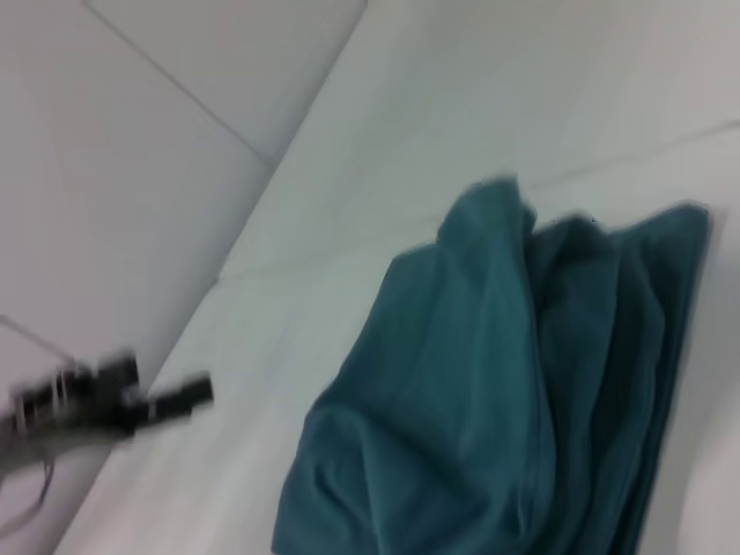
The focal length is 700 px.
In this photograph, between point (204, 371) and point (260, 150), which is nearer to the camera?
point (204, 371)

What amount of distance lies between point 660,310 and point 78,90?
806mm

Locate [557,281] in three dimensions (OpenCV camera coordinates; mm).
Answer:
(89, 1, 343)

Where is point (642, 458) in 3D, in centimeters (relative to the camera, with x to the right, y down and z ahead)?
(12.0, 8.0, 31.8)

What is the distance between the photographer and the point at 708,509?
11.30 inches

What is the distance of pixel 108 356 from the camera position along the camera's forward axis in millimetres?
923

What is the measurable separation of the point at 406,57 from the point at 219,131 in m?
0.299

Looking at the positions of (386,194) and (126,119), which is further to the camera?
(126,119)

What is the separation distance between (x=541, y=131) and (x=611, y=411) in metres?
0.286

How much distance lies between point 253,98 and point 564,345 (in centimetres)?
84.7

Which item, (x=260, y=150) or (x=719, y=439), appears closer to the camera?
(x=719, y=439)

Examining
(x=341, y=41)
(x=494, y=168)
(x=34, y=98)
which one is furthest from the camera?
(x=341, y=41)

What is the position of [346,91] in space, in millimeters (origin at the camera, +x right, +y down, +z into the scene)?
(-45, -280, 1044)

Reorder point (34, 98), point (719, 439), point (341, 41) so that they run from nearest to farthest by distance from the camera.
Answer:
1. point (719, 439)
2. point (34, 98)
3. point (341, 41)

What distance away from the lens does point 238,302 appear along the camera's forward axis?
85.8 cm

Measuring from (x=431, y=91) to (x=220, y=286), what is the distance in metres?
0.389

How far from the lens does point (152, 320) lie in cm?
95.9

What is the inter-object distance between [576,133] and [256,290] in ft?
1.459

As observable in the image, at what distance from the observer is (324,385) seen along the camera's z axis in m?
0.577

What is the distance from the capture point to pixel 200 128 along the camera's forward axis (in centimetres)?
101.2

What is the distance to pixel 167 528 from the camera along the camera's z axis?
0.643 metres

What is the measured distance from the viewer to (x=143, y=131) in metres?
0.960

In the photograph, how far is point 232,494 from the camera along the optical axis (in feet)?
1.924
